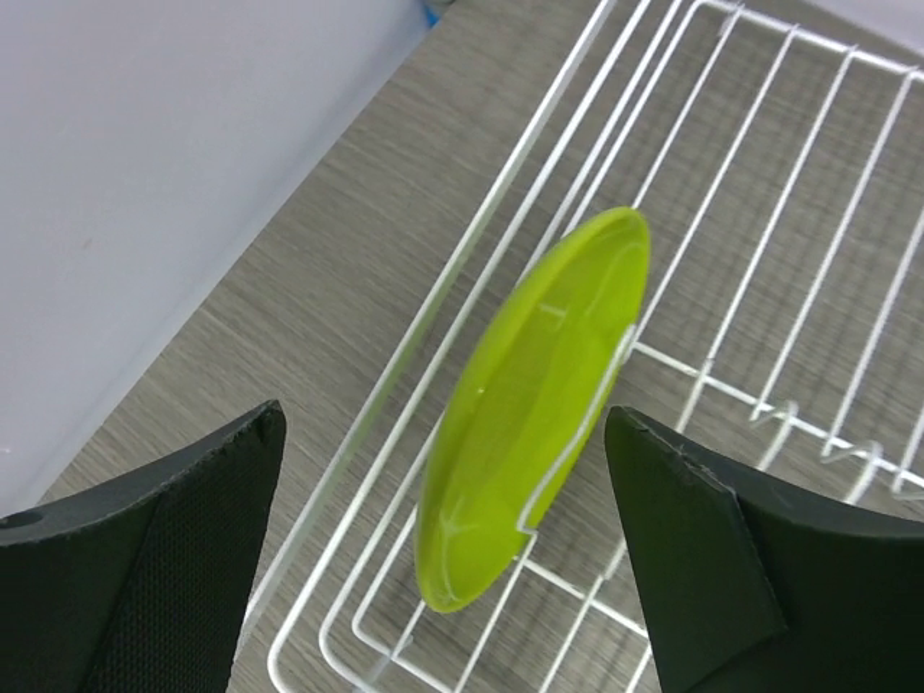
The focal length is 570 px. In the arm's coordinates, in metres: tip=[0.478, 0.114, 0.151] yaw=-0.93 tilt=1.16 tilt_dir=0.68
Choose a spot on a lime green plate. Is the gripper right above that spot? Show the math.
Lime green plate: at (534, 404)
Going straight down, the gripper lands at: (450, 419)
Gap right in the image ≈ 0.025 m
Gap up in the image ≈ 0.011 m
Image right, in the arm's axes = (cos(yaw), sin(yaw)) = (cos(-0.93), sin(-0.93)) = (0.598, -0.802)
Image up, in the arm's axes = (-sin(yaw), cos(yaw)) = (0.802, 0.598)
Move = gap right × image right + gap up × image up = 0.025 × (0.598, -0.802) + 0.011 × (0.802, 0.598) = (0.024, -0.013) m
Goal = tip + move = (0.478, 0.114) + (0.024, -0.013) = (0.502, 0.101) m
Length of the move = √(0.024² + (-0.013)²) = 0.027 m
Lined up (within 0.02 m)? 0.027 ≥ 0.02, so no
